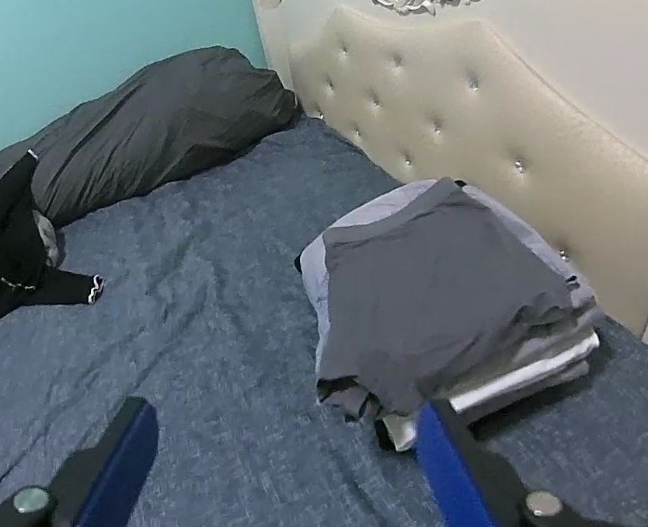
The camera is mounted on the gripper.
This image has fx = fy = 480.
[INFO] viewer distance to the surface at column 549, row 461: 41.4 cm
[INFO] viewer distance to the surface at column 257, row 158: 114.1 cm
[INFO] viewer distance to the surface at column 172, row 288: 80.8 cm
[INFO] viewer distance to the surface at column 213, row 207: 100.8 cm
